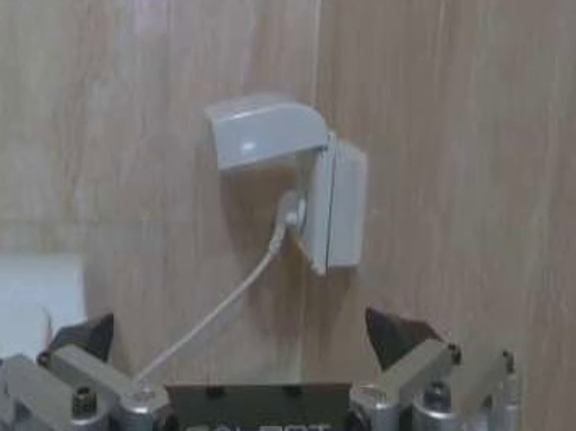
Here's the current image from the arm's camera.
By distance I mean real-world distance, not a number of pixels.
est. distance point (36, 238) to point (169, 363) = 17.5 cm
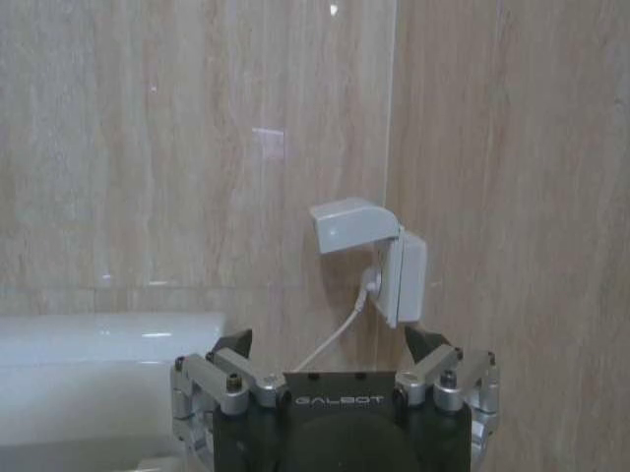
est. distance point (271, 392) to point (453, 398) = 6.9 cm
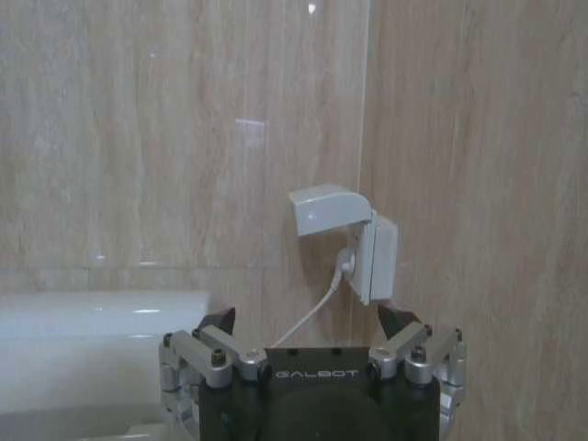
est. distance point (193, 37) to point (330, 30) = 17.1 cm
